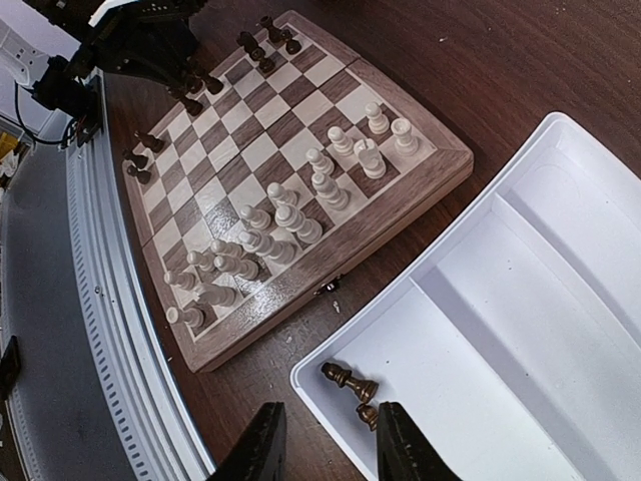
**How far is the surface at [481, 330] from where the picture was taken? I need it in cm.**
21.2 cm.

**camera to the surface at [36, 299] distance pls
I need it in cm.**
Approximately 44.1 cm.

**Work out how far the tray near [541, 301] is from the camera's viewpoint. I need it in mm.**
I'd say 201 mm.

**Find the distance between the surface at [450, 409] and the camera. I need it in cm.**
20.4 cm, roughly.

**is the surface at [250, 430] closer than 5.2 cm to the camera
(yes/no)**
No.

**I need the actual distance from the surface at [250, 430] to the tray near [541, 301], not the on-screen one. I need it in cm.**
Straight line: 21.0 cm.

